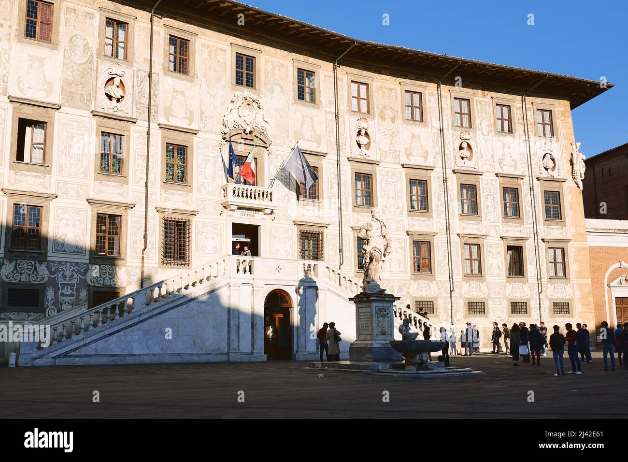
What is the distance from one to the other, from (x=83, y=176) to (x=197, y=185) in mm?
4856

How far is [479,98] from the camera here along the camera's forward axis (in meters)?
35.8

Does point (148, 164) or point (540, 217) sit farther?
point (540, 217)

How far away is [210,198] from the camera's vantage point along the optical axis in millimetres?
27938

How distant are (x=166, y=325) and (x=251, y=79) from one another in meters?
12.8

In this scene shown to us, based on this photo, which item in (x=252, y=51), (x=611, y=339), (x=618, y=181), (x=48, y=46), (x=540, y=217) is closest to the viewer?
(x=611, y=339)

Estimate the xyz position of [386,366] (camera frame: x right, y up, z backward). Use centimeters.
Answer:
(212, -395, -1839)

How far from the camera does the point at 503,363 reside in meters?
23.5

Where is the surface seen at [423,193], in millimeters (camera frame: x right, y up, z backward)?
(5853, 1994, -33594)

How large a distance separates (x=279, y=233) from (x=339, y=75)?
30.1 ft

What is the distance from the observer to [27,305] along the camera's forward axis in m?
23.4

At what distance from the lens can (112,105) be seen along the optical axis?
26109mm

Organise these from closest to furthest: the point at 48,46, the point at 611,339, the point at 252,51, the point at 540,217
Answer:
1. the point at 611,339
2. the point at 48,46
3. the point at 252,51
4. the point at 540,217

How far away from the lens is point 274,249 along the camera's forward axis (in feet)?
95.5

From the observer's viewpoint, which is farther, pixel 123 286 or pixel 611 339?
pixel 123 286

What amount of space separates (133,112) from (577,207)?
82.9 ft

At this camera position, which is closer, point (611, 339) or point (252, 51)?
point (611, 339)

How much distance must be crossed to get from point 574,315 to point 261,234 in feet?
61.0

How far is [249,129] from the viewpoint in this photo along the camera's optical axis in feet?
96.1

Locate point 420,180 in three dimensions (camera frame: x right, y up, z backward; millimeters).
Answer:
(5637, 2709, -33531)

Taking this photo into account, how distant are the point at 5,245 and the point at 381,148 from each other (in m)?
18.4

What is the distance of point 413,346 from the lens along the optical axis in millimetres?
17031

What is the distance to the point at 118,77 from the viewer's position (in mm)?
26359
